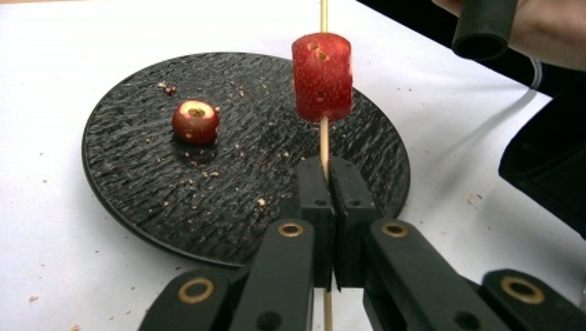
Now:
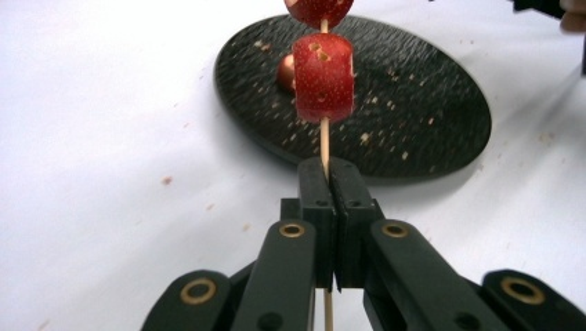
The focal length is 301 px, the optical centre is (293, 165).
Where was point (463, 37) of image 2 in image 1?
[401, 84]
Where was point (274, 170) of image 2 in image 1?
[143, 243]
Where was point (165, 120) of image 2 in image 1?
[19, 174]
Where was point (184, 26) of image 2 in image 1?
[90, 59]
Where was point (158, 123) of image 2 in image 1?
[7, 178]
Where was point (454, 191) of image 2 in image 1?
hidden
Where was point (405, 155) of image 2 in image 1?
hidden
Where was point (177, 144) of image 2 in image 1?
[23, 207]
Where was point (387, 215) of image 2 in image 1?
hidden
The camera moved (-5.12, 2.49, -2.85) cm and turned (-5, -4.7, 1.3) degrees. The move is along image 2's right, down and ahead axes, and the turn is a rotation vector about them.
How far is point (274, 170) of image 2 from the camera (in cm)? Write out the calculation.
In image 1: (143, 243)
Lens distortion: small
With the camera's turn undone = (143, 243) rotated by (5, 4.7, -1.3) degrees = (176, 216)
Parallax in x = 176 - 274 = -98 px
Pixels from centre = 176 - 293 = -117 px
Depth = (focal length * move right - pixels from centre * move ahead) / parallax = (301 * (-5.12) - (-117) * (-2.85)) / (-98) = (-1541.12 - 333.45) / (-98) = -1874.57 / (-98) = 19.1 cm
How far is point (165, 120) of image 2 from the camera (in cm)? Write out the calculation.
In image 1: (19, 174)
Lens distortion: small
With the camera's turn undone = (19, 174) rotated by (5, 4.7, -1.3) degrees = (61, 154)
Parallax in x = 61 - 165 = -104 px
Pixels from centre = 61 - 293 = -232 px
Depth = (focal length * move right - pixels from centre * move ahead) / parallax = (301 * (-5.12) - (-232) * (-2.85)) / (-104) = (-1541.12 - 661.2) / (-104) = -2202.32 / (-104) = 21.2 cm
